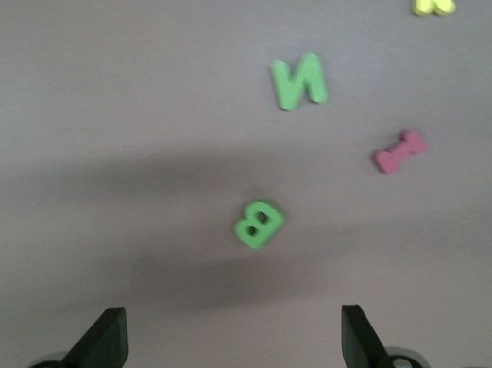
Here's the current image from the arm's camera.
> Check whether the small green letter seen at 262,222 sits less than 6 cm away from the jaw tips. Yes or no?
No
